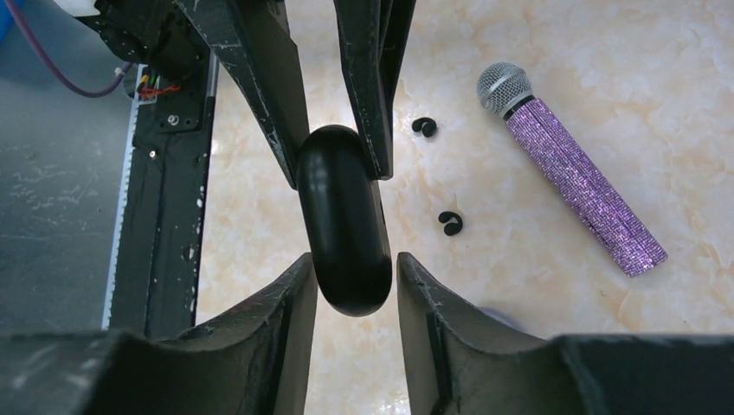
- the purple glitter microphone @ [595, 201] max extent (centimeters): 23.2
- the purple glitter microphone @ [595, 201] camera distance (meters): 0.332
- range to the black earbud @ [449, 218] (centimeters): 39.1
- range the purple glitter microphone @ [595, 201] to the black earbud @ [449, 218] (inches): 5.2
